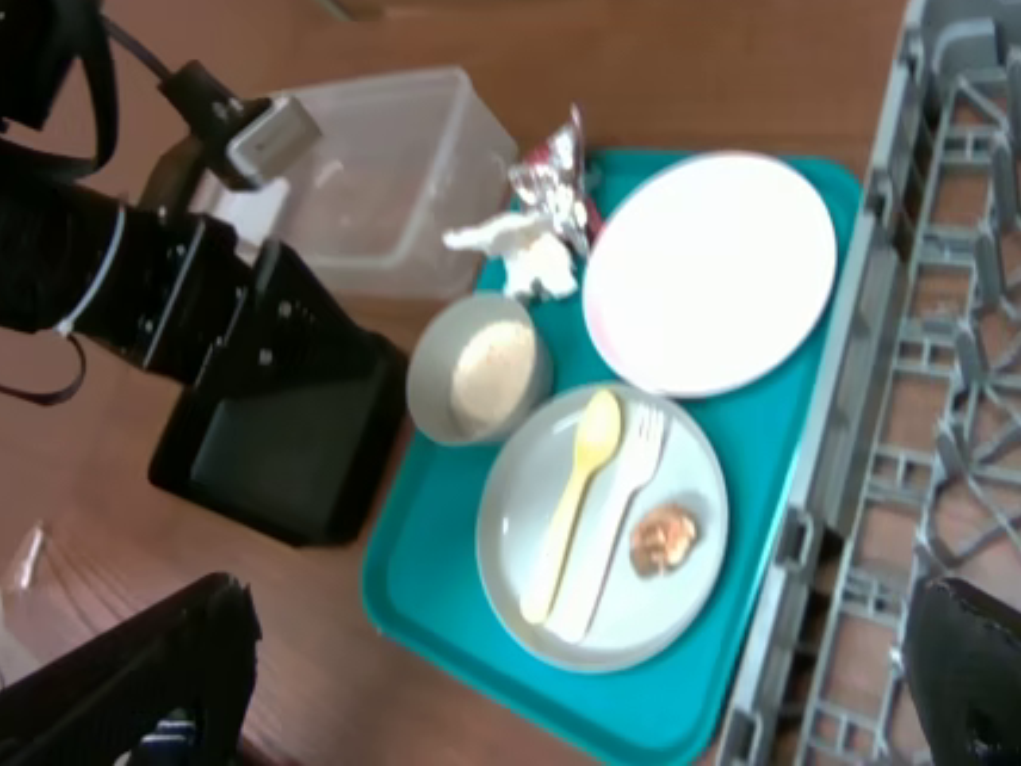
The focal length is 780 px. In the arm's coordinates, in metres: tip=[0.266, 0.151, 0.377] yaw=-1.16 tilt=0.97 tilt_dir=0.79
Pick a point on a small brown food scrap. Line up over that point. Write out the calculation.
Small brown food scrap: pixel (664, 538)
Spot straight below the gripper: (926, 681)
Gap right in the image ≈ -0.138 m
Gap up in the image ≈ 0.083 m
Image right, in the arm's axes = (cos(yaw), sin(yaw)) = (cos(-1.16), sin(-1.16)) = (0.399, -0.917)
Image up, in the arm's axes = (-sin(yaw), cos(yaw)) = (0.917, 0.399)
Move = gap right * image right + gap up * image up = -0.138 * (0.399, -0.917) + 0.083 * (0.917, 0.399) = (0.021, 0.160) m
New position = tip + move = (0.266, 0.151) + (0.021, 0.160) = (0.287, 0.311) m
Length of the move = sqrt(0.021^2 + 0.160^2) = 0.161 m
Lined up before moving (within 0.02 m)? 0.161 >= 0.02, so no
